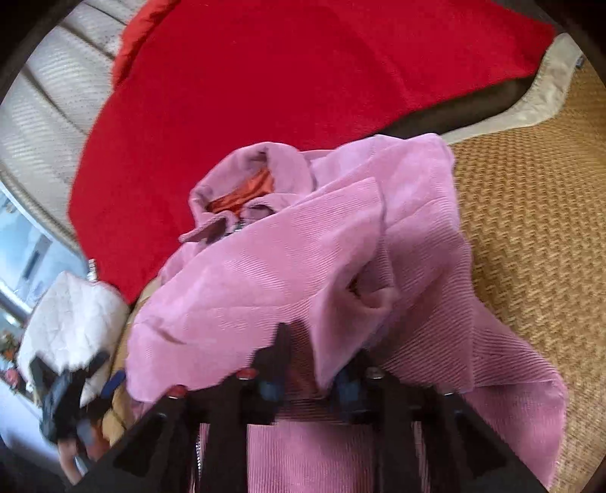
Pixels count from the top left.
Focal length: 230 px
<question>The point at (395, 150) is how far from the camera in meters? Leave out the unit.</question>
<answer>0.146</answer>
<question>Distance of the point at (333, 118) from the lens in meters? Leave out the unit.</question>
<answer>0.234</answer>
<question>Between the point at (428, 393) and the point at (406, 360), which is further from where the shot was taken?</question>
<answer>point at (406, 360)</answer>
<question>When you look at this photo, can you tell me which of the two, the point at (417, 407) or the point at (361, 365), is positioned farther away from the camera that took it?</question>
<answer>point at (361, 365)</answer>
<question>The point at (305, 457) is how far from the camera in meters? Leave out the unit.</question>
<answer>0.094</answer>
